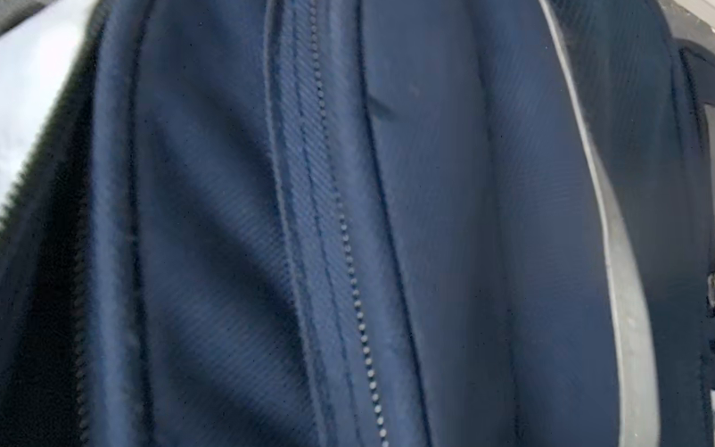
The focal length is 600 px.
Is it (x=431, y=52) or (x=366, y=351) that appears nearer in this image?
(x=366, y=351)

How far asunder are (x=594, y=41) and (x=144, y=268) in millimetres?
140

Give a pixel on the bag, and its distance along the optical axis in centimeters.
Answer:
[447,195], 10.0 centimeters

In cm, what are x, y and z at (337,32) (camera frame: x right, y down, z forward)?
(-0.3, -2.9, 10.2)

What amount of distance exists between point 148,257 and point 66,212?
0.050 ft

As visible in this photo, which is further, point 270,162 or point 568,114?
point 568,114

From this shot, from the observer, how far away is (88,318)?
89mm

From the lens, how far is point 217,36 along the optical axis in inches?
4.49

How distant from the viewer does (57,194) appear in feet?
0.327

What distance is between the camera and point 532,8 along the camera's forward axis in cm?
14.2

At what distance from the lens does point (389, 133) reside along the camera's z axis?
98mm

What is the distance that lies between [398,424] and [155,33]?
74mm

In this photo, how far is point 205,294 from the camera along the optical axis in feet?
0.314

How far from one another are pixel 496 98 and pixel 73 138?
0.081 metres

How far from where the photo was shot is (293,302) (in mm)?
100

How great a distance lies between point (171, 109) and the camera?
0.105 m

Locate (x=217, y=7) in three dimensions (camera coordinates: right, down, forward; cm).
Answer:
(-2.5, -3.6, 11.6)
